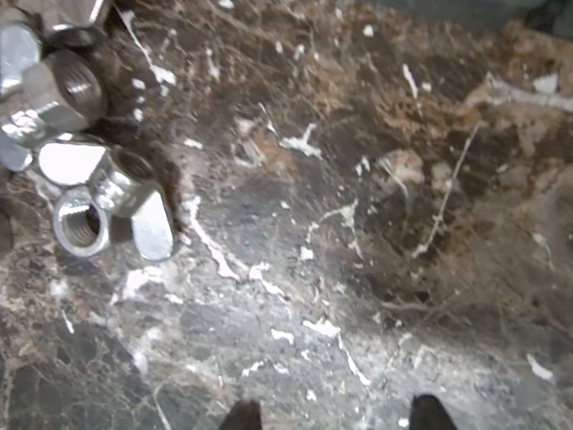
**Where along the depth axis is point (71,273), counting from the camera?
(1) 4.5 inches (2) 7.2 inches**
(2) 7.2 inches

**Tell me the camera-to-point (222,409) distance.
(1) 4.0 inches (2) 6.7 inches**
(2) 6.7 inches

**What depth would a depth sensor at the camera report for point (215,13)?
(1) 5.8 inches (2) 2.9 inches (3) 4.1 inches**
(1) 5.8 inches

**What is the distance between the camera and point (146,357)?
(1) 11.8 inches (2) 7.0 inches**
(2) 7.0 inches

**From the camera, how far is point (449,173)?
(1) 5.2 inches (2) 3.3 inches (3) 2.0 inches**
(1) 5.2 inches

